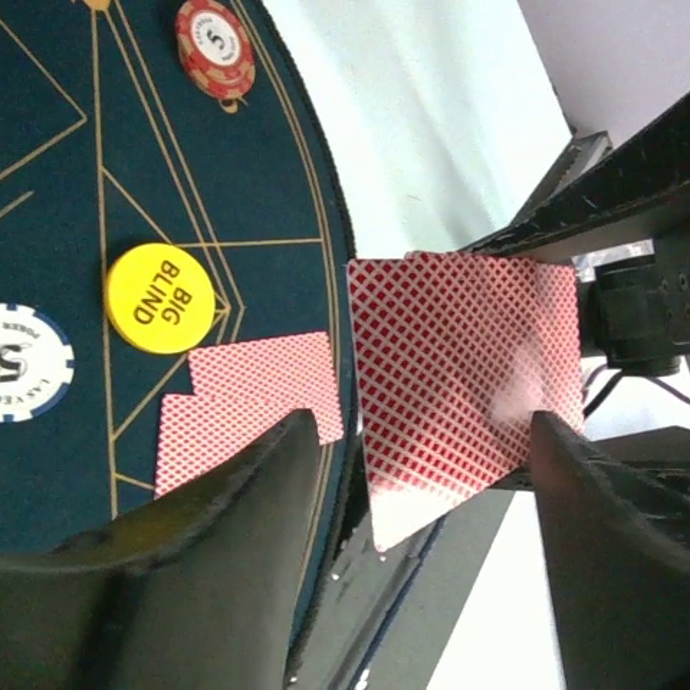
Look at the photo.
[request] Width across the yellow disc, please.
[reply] The yellow disc measures 1.9 in across.
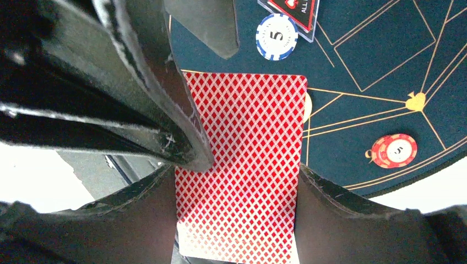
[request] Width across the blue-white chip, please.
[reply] The blue-white chip measures 1.6 in across.
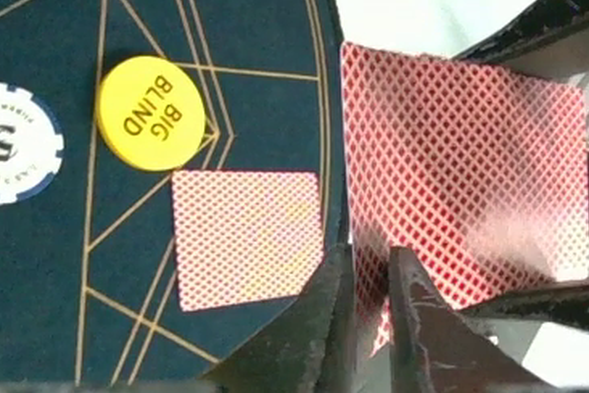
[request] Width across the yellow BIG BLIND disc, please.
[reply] The yellow BIG BLIND disc measures 1.9 in across.
